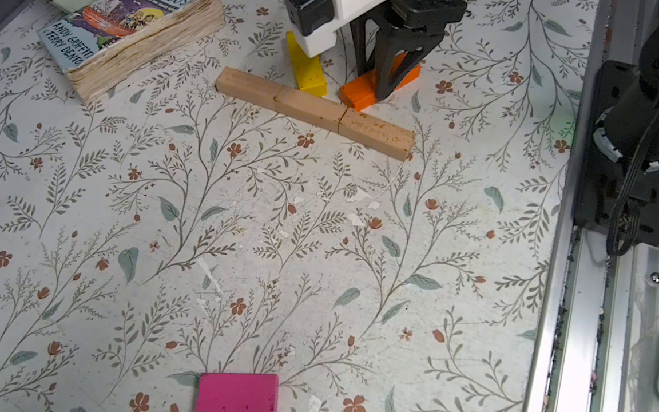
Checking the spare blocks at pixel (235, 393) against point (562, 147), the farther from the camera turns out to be point (562, 147).
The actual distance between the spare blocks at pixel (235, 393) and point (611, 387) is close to 11.0 in.
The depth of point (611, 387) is 11.4 in.
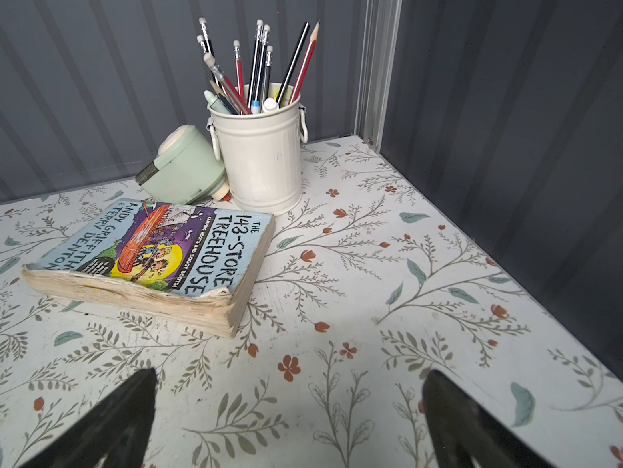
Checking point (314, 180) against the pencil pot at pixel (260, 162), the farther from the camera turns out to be point (314, 180).
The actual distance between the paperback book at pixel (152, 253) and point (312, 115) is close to 13.7 in.
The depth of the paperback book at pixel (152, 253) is 9.5 in.
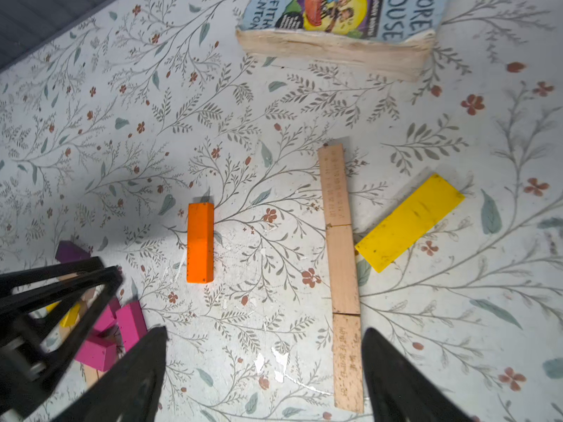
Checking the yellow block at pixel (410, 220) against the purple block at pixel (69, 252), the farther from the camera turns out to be the purple block.
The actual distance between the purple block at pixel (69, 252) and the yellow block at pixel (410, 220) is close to 18.3 in.
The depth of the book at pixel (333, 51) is 9.2 in.
